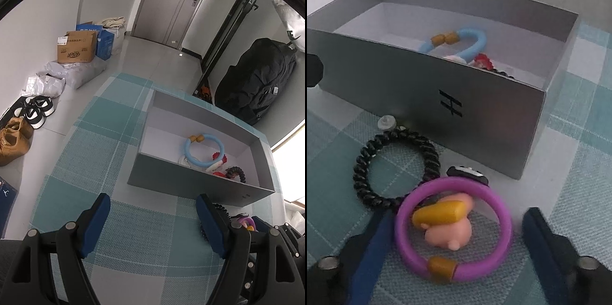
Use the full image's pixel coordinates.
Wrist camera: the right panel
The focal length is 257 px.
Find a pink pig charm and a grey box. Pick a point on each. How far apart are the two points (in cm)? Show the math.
Pink pig charm: pixel (449, 233), depth ≈ 10.0 cm
Grey box: pixel (453, 106), depth ≈ 12.1 cm
Difference across the image ≈ 5.4 cm
Depth difference = 12.1 - 10.0 = 2.1 cm
Total distance = √(difference across the image² + depth difference²) = √(5.4² + 2.1²) = 5.8 cm
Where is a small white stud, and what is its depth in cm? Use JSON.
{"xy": [386, 122], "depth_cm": 15.6}
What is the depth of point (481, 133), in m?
0.125
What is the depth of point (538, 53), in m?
0.175
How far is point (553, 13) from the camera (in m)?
0.147
